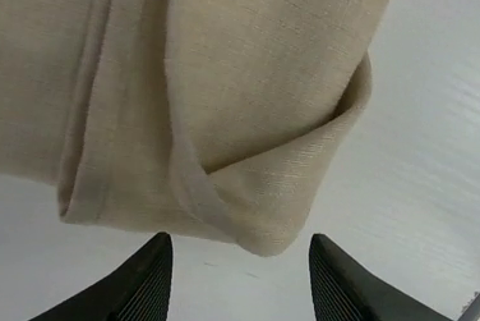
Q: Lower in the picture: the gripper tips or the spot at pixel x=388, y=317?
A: the spot at pixel x=388, y=317
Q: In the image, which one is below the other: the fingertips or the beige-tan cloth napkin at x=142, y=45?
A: the fingertips
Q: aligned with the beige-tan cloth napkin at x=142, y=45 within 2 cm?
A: no
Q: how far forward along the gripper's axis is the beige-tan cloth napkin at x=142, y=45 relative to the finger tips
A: 2.2 in
